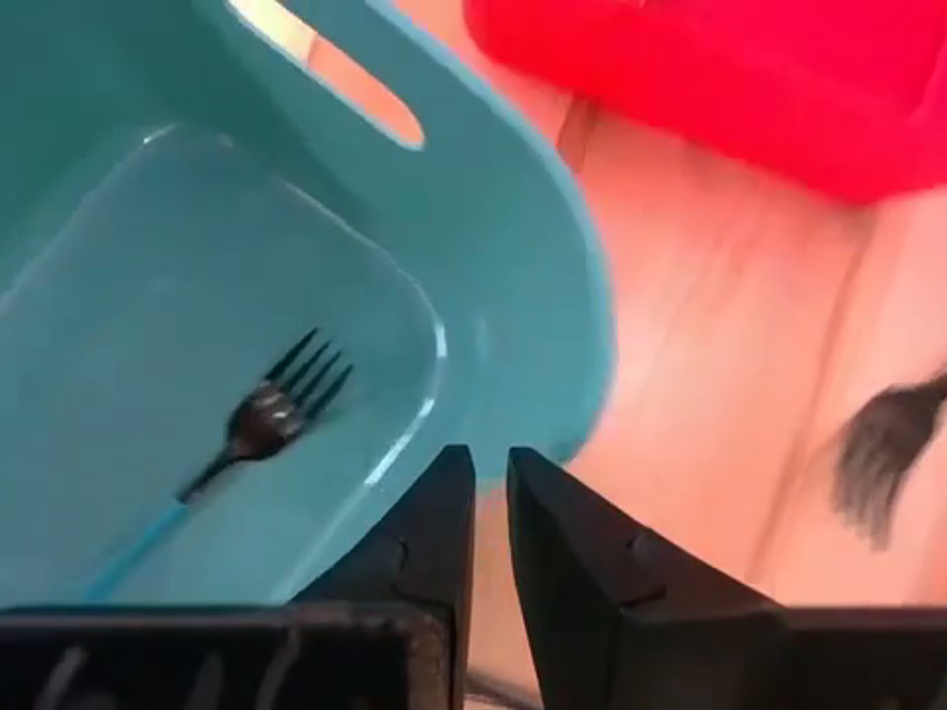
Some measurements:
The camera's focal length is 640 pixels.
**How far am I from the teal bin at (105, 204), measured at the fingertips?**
18.5 centimetres.

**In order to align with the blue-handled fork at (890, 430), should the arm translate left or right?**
I'd say right.

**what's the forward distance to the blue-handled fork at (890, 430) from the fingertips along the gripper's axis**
Approximately 11.0 centimetres.

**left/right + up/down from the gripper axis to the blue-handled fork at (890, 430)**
You'd move 15.4 centimetres to the right and 4.6 centimetres down.

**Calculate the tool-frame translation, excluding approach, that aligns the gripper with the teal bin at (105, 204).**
To line the gripper up with the teal bin at (105, 204) in its own frame, it should move 12.6 centimetres to the left and 3.1 centimetres up.

